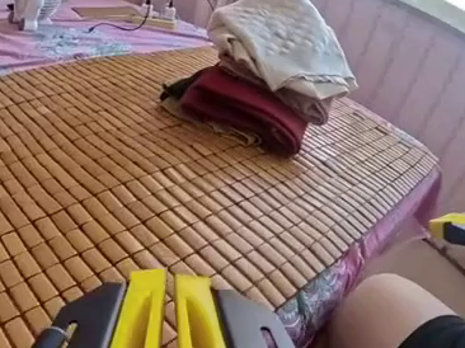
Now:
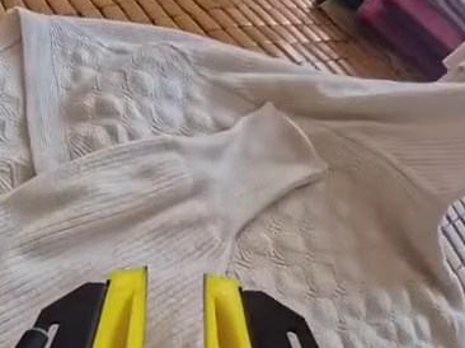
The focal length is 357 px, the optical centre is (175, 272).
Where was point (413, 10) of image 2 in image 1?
[219, 88]
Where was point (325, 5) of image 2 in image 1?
[165, 102]
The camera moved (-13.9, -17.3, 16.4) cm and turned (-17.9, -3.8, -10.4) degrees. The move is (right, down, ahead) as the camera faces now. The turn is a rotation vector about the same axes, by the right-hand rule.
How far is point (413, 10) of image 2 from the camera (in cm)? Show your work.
Same point in image 1: (219, 88)
Lens distortion: too large to triangulate
Depth by eye ≈ 38.8 cm
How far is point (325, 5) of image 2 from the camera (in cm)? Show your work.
Same point in image 1: (165, 102)
Lens distortion: too large to triangulate
Depth by eye ≈ 48.9 cm
